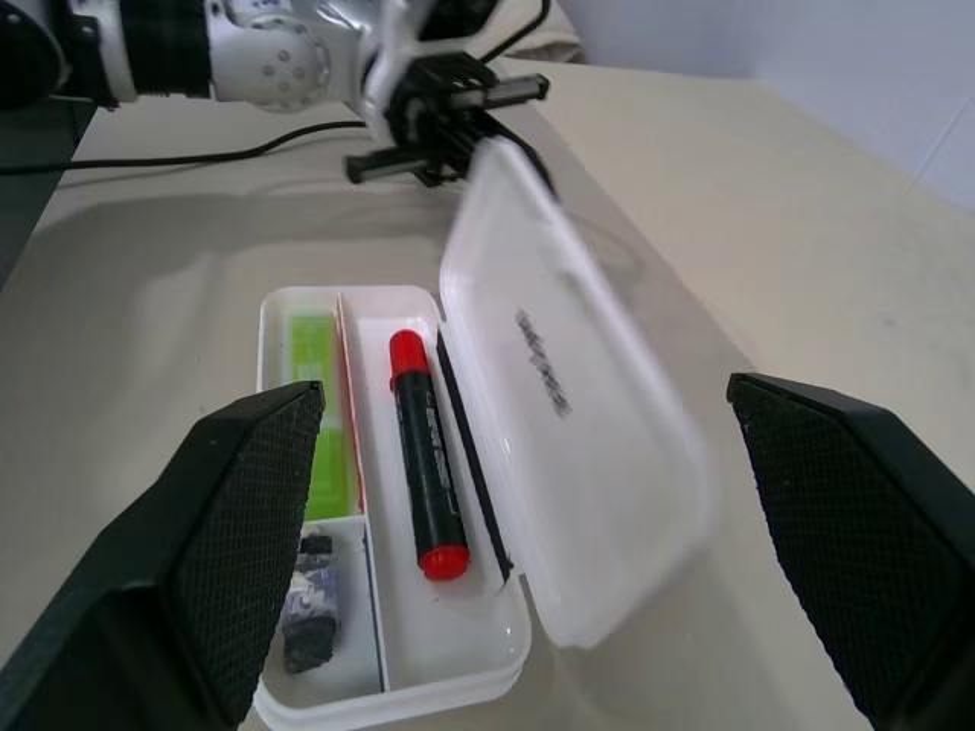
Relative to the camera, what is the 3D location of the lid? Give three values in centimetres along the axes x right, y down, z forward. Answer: (2.3, 1.4, 21.8)
